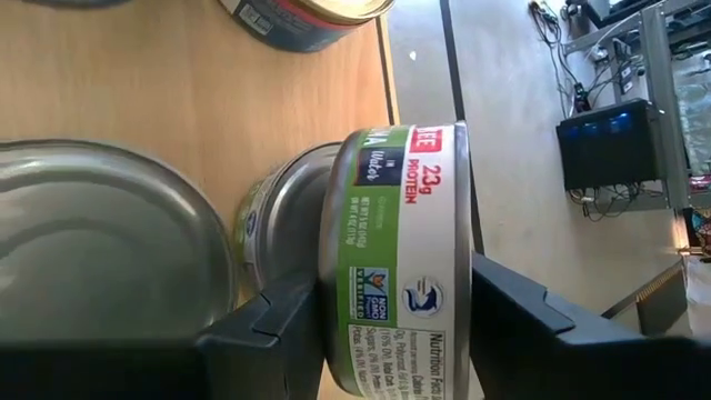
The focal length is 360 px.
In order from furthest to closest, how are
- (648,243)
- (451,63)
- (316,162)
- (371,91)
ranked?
(648,243) > (451,63) > (371,91) > (316,162)

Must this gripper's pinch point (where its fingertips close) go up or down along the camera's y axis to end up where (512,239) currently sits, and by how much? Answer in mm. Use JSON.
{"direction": "down", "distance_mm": 196}

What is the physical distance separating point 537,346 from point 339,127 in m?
0.15

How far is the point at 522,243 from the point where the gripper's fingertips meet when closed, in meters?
2.09

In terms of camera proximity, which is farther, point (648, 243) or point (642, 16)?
point (648, 243)

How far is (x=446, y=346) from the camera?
0.08 metres

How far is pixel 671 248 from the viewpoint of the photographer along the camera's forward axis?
366.0 cm

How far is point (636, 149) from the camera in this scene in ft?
6.81

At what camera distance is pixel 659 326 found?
3.18 metres

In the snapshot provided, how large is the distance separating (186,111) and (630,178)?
2.61 metres

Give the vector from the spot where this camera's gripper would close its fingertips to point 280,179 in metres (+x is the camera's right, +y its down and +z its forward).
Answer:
(-0.041, -0.026, 0.023)

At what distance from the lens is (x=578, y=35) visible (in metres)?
2.78

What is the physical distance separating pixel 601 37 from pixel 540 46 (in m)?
0.55

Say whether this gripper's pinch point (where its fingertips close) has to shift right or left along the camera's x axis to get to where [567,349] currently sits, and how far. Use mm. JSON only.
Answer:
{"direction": "right", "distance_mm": 21}

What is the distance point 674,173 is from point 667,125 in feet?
0.94

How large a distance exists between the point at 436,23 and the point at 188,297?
1.90m

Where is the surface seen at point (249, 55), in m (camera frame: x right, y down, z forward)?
(-0.053, -0.067, 0.166)

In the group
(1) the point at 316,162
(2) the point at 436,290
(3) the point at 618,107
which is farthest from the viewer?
(3) the point at 618,107

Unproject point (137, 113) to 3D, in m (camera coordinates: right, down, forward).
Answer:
(-0.086, -0.033, 0.136)

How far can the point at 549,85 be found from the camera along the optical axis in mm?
2399

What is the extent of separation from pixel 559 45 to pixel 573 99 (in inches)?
15.88

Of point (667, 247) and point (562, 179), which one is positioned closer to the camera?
point (562, 179)

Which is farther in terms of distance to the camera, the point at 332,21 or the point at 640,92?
the point at 640,92

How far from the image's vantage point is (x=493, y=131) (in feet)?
6.34

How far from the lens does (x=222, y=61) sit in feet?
0.52

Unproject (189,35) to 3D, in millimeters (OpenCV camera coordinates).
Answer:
(-73, -69, 151)

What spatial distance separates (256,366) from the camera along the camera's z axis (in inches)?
1.93
